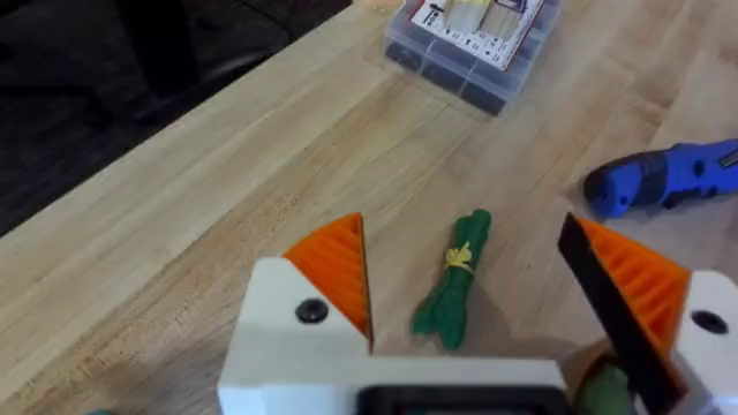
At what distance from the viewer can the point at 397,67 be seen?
36.0cm

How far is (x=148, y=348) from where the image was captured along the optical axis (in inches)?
9.66

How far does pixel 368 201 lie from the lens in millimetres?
307

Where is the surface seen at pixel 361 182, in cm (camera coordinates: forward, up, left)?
(31.1, 2.2, 0.3)

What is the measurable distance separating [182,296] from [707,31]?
23.20 inches

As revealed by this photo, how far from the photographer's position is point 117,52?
3.948ft

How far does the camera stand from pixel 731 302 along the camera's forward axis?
11.4cm

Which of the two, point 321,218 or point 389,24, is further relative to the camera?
point 389,24

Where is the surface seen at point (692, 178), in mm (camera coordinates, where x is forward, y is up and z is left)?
(329, 26, -256)

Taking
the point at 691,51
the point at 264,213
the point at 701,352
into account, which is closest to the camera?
the point at 701,352

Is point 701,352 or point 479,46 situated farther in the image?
point 479,46

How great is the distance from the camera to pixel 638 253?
140 millimetres

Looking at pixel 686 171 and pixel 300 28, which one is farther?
pixel 300 28

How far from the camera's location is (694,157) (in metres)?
0.33

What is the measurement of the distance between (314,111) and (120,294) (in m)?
0.18

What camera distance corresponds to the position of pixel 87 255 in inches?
10.17

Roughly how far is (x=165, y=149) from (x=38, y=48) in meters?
1.23

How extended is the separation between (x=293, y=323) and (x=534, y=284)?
24.5 centimetres

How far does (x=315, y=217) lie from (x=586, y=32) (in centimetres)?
34.3

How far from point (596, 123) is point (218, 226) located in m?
0.33

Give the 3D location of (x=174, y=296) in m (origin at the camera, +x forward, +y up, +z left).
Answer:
(0.258, -0.052, 0.117)

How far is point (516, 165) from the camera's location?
1.126ft

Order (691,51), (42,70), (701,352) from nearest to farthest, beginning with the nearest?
(701,352), (691,51), (42,70)
